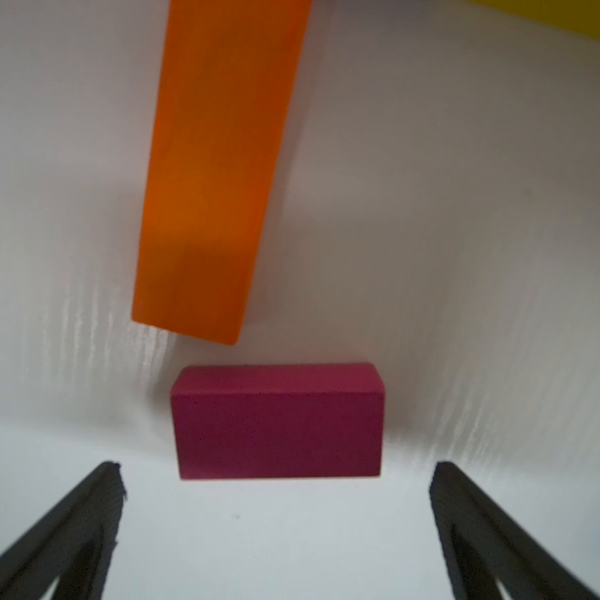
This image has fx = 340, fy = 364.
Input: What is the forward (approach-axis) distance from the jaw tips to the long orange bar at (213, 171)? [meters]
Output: 0.023 m
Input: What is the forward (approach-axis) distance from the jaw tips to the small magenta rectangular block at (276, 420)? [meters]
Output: 0.009 m
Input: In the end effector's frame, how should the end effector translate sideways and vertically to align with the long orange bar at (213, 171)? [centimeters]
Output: 1.5 cm left, 7.7 cm up
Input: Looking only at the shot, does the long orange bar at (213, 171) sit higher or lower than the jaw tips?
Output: higher
